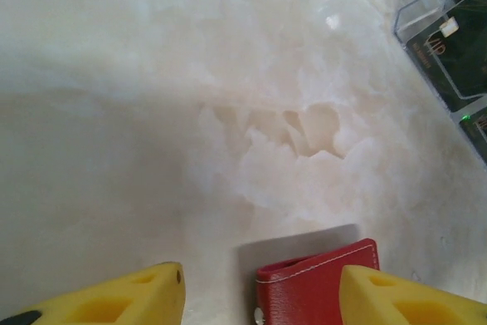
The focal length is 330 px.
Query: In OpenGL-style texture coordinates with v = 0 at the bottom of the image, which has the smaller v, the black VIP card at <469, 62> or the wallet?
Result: the wallet
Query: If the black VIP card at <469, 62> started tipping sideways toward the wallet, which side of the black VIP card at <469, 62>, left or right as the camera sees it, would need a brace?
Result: left
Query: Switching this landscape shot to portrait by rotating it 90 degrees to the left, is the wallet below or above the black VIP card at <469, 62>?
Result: below
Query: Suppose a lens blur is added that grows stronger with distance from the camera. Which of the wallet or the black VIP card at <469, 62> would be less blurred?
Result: the wallet
